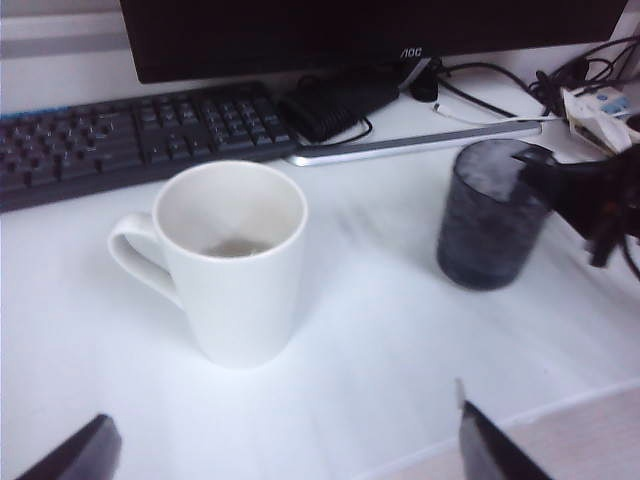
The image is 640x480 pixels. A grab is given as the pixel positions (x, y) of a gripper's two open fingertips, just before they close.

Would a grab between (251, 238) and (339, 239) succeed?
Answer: Yes

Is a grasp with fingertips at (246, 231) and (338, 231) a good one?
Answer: Yes

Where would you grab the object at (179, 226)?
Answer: [[152, 273], [315, 264]]

